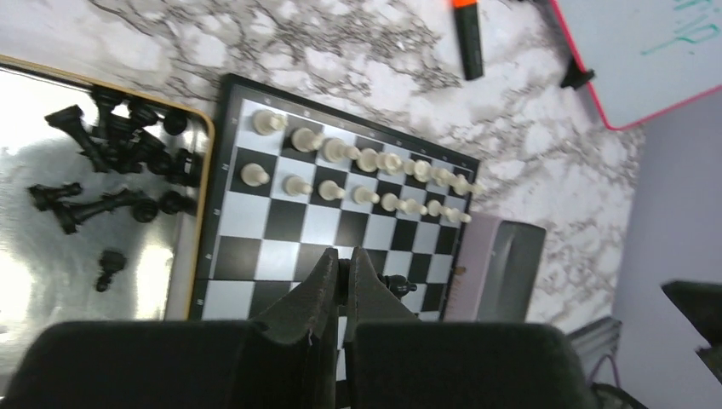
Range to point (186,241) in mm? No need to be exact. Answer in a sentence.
The camera is 251 millimetres from point (186,241).
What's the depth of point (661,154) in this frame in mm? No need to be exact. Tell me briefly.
725 millimetres or so.
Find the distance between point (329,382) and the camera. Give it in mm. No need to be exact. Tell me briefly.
Estimated at 73 millimetres.
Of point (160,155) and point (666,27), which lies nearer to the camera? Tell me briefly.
Point (160,155), it seems.
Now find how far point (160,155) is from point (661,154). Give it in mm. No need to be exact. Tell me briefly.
Roughly 875 millimetres.
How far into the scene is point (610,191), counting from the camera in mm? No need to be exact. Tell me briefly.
Looks like 663 millimetres.
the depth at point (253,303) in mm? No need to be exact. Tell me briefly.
Looks like 281 millimetres.
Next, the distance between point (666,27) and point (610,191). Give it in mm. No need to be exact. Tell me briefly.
Around 301 millimetres, point to point.
